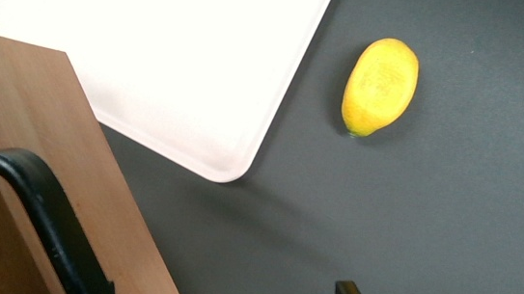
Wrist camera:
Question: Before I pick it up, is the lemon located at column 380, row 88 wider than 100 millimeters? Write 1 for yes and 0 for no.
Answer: 0

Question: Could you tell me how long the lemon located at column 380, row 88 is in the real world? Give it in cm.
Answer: around 9 centimeters

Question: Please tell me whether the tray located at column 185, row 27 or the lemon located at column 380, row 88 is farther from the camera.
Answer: the tray

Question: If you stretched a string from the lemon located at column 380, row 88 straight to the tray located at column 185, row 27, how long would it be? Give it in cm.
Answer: around 19 centimeters

